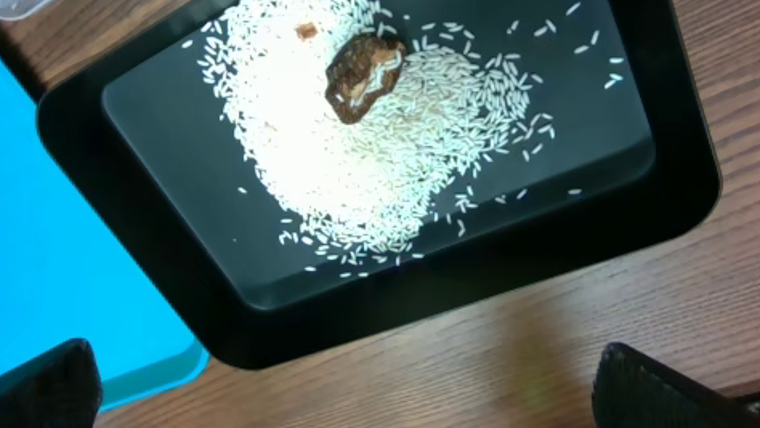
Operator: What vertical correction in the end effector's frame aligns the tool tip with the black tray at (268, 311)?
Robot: down by 0.140 metres
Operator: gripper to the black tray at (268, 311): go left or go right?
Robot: left
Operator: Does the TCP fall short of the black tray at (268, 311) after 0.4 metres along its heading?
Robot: no
